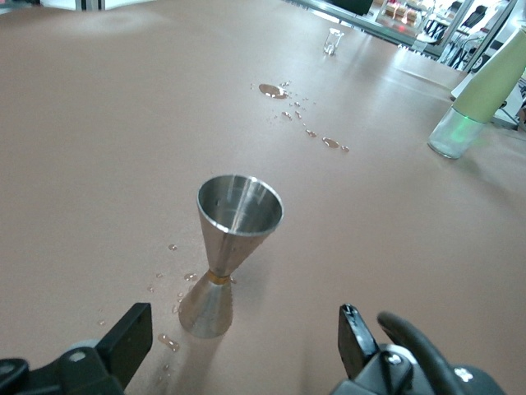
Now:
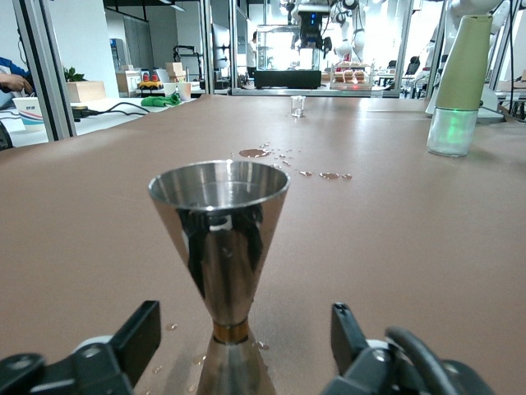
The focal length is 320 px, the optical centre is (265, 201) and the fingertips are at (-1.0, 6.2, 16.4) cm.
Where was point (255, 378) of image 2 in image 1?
[224, 304]
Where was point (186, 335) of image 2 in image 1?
[183, 255]
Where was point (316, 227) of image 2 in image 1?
[301, 194]
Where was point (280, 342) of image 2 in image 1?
[245, 281]
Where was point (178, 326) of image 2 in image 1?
[178, 247]
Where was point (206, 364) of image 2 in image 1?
[196, 287]
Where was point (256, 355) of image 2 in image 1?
[228, 292]
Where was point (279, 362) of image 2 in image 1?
[241, 294]
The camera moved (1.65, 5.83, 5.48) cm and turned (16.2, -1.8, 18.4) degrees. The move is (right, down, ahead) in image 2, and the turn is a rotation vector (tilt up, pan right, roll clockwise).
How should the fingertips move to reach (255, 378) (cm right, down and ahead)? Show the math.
In image 1: (224, 304)
Lens distortion: small
Corrected for the turn = (224, 304) rotated by (-16.2, 1.8, -18.4) degrees = (284, 423)
Disparity in y = 423 - 378 = 45 px
Pixels from centre = 423 - 201 = 222 px
Depth = (focal length * move down - pixels from centre * move ahead) / disparity = (320 * 5.83 - 222 * 5.48) / 45 = (1865.6 - 1216.56) / 45 = 649.04 / 45 = 14.4 cm
Right of the camera = (x - centre x) * depth / focal length = (255 - 265) * 14.4 / 320 = -0.5 cm
Down from the camera = (y - centre y) * depth / focal length = (378 - 201) * 14.4 / 320 = 8.0 cm
From the fingertips = (right, down, depth) - fingertips = (-0.5, 8.0, 14.4) - (-1.0, 6.2, 16.4) = (0.5, 1.8, -2.0) cm
If I closed now, would that point be between the fingertips? maybe
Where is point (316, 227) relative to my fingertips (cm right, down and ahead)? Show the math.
In image 1: (301, 194)
Lens distortion: small
Corrected for the turn = (301, 194) rotated by (-16.2, 1.8, -18.4) degrees = (323, 272)
Disparity in y = 272 - 227 = 45 px
Pixels from centre = 272 - 201 = 71 px
Depth = (focal length * move down - pixels from centre * move ahead) / disparity = (320 * 5.83 - 71 * 5.48) / 45 = (1865.6 - 389.08) / 45 = 1476.52 / 45 = 32.8 cm
Right of the camera = (x - centre x) * depth / focal length = (316 - 265) * 32.8 / 320 = 5.2 cm
Down from the camera = (y - centre y) * depth / focal length = (227 - 201) * 32.8 / 320 = 2.7 cm
From the fingertips = (right, down, depth) - fingertips = (5.2, 2.7, 32.8) - (-1.0, 6.2, 16.4) = (6.2, -3.5, 16.4) cm
If I closed now, would that point be between the fingertips? no
